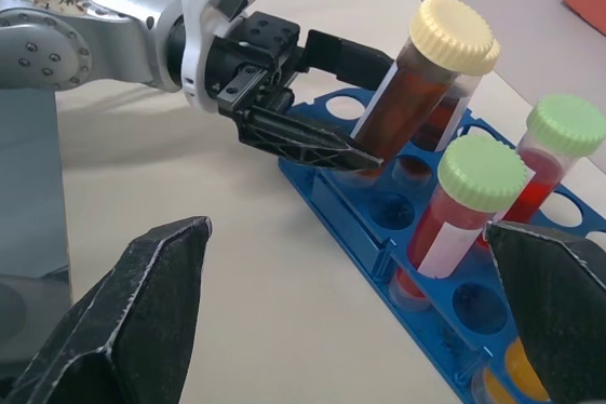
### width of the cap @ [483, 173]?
approx. 3.2 cm

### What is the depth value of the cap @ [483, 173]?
approx. 16.6 cm

